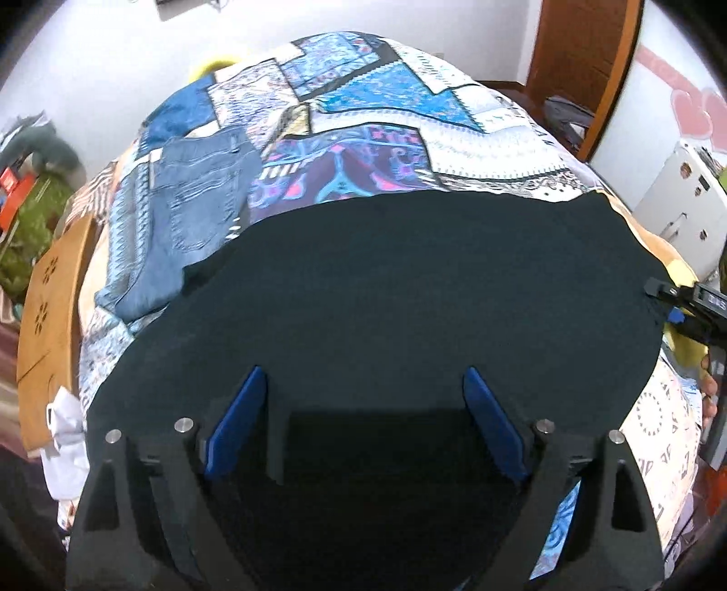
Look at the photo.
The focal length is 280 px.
closest to lens, the black pants located at (386, 282) or the patterned quilt located at (364, 113): The black pants
the spot at pixel (327, 210) depth value: 18.1 cm
viewer distance to the spot at pixel (502, 455): 6.5 cm
farthest of the spot at pixel (240, 423) and the spot at pixel (263, 261): The spot at pixel (263, 261)
camera depth of the spot at pixel (446, 319): 12.7 cm
the spot at pixel (434, 300) camera distance: 13.3 cm
the spot at pixel (452, 342) camera depth: 12.0 cm
estimated 3D distance, the patterned quilt located at (364, 113) to the black pants located at (386, 282): 24.7 cm
